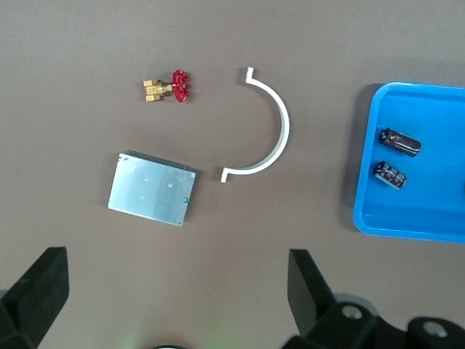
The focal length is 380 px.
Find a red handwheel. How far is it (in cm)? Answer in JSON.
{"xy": [180, 77], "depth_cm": 59.4}
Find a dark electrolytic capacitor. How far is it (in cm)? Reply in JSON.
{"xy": [390, 137], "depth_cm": 61.5}
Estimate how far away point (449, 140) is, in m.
0.641
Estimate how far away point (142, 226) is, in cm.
67.5
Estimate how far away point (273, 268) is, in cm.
68.4
